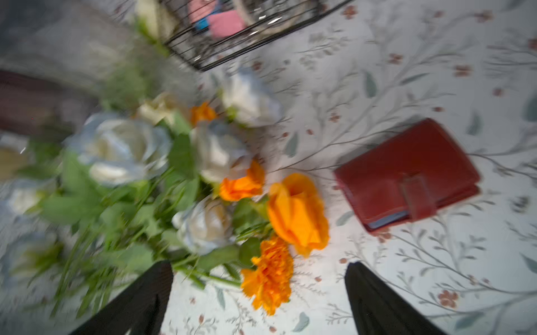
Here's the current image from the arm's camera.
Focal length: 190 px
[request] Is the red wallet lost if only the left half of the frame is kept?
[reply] yes
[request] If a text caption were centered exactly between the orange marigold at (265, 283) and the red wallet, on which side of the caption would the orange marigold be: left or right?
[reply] left
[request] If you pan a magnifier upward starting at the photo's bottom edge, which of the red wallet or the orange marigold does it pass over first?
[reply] the orange marigold
